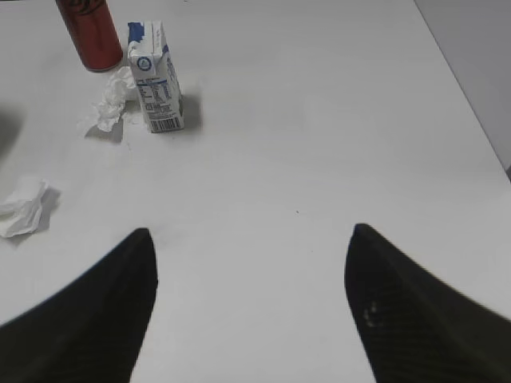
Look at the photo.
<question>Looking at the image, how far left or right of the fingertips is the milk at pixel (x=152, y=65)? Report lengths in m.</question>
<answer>Left 0.093 m</answer>
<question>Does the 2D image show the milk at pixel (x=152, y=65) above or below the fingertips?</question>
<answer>Above</answer>
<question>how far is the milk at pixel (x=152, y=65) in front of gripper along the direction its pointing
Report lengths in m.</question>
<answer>0.295 m</answer>
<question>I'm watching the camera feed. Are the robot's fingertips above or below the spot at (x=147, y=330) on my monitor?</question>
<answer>Above</answer>
